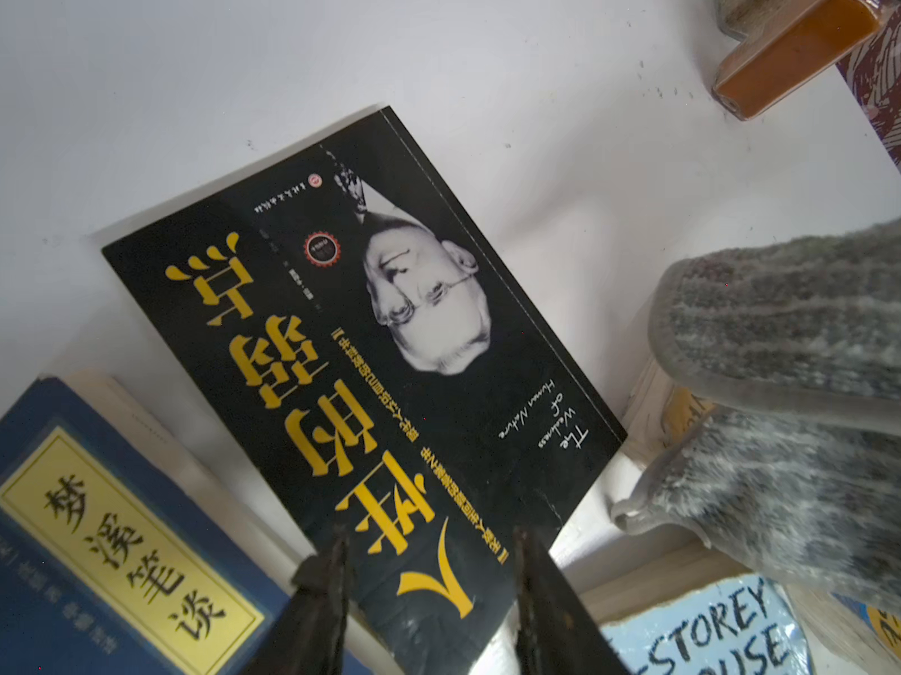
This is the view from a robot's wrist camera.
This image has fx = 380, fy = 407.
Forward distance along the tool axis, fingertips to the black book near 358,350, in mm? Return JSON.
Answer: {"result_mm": 87}
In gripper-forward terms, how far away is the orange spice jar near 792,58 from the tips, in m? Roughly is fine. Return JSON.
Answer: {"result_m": 0.26}
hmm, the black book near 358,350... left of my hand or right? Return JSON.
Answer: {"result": "left"}
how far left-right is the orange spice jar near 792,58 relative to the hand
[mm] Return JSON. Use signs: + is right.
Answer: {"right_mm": 256}
